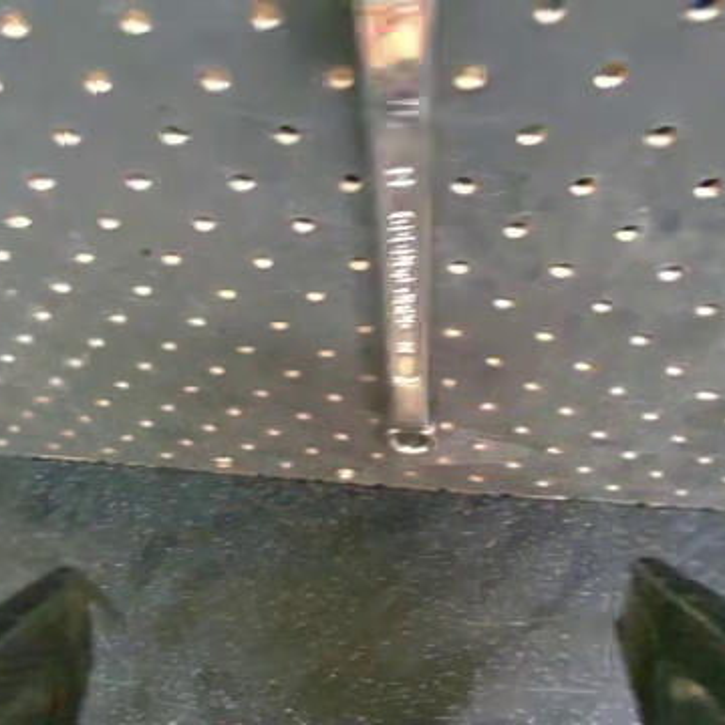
1. does the black perforated pegboard @ (15, 242) fall within 0.11 meters of gripper tips
no
2. For the tool to point directly at the slim metal wrench @ (395, 224), does it move up or down in the camera picture?
up
3. What is the depth gap between the gripper fingertips and the slim metal wrench @ (395, 224), along the approach direction only?
approximately 0.087 meters
4. What left-right shift would put the TCP in line with the slim metal wrench @ (395, 224)?
right 0.007 meters
